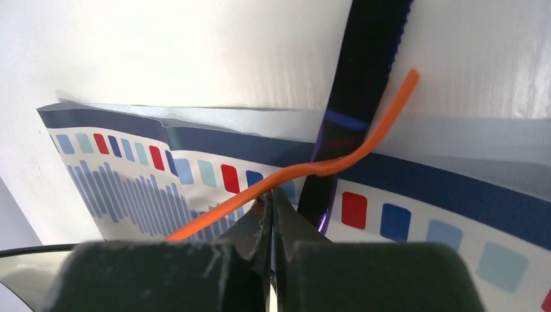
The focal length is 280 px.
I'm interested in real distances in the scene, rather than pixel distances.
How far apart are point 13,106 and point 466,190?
17.71 inches

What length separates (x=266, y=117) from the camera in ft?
0.452

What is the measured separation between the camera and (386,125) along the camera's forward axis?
0.106m

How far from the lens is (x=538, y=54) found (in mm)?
79

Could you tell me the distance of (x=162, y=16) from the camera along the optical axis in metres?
0.147

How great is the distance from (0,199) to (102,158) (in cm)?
55.2

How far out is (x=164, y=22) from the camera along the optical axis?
14.8 cm

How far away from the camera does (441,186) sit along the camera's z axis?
0.330 ft

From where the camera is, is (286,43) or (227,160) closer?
(286,43)

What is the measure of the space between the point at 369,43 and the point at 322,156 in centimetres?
4.9

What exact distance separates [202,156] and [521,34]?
151 millimetres

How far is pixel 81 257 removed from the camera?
0.033m

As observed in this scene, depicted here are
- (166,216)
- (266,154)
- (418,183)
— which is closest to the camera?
(418,183)

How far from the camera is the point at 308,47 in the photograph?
4.45 inches

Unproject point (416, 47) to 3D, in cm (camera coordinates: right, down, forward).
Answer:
(4.7, -3.7, 9.3)

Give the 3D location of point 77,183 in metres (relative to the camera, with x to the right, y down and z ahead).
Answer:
(-0.192, 0.024, 0.269)

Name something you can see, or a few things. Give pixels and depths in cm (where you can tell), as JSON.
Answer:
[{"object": "orange wire", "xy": [312, 169]}, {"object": "dark strap", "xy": [354, 110], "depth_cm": 11.0}]

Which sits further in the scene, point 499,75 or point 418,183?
point 418,183
